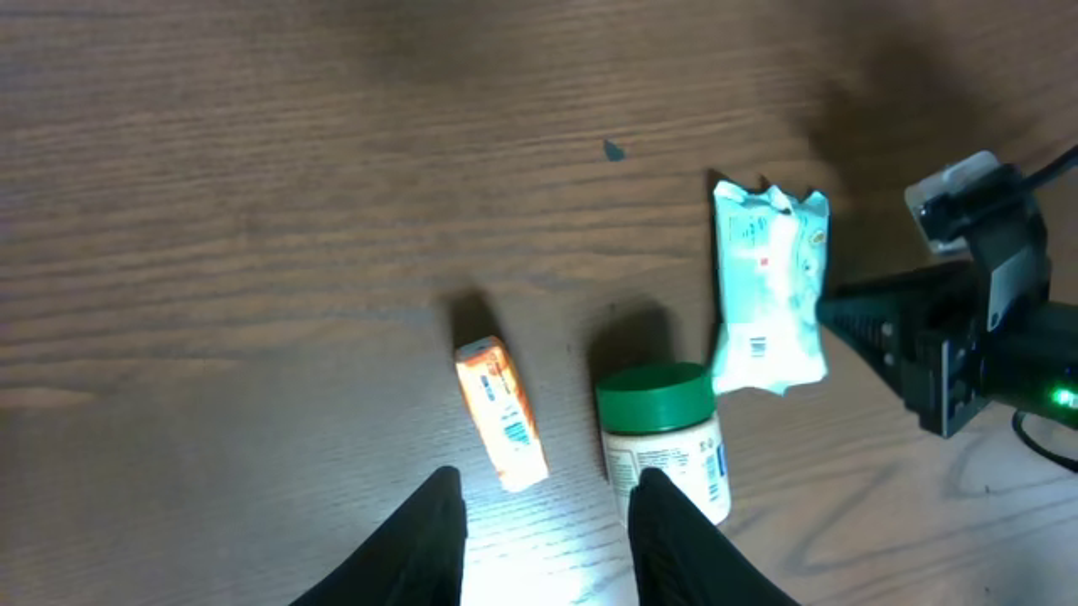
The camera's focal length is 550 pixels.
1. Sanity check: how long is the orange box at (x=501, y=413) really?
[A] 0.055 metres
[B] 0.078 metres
[B]
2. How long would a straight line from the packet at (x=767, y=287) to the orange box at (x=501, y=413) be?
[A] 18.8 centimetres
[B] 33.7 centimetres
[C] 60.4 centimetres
[A]
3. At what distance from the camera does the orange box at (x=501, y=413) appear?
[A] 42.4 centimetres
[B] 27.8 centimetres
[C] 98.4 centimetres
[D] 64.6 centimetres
[B]
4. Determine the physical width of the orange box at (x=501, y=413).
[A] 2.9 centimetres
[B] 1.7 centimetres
[A]
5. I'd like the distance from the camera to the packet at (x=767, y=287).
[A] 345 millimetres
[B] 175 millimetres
[A]
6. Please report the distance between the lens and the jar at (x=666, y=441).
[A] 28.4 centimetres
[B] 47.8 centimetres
[A]
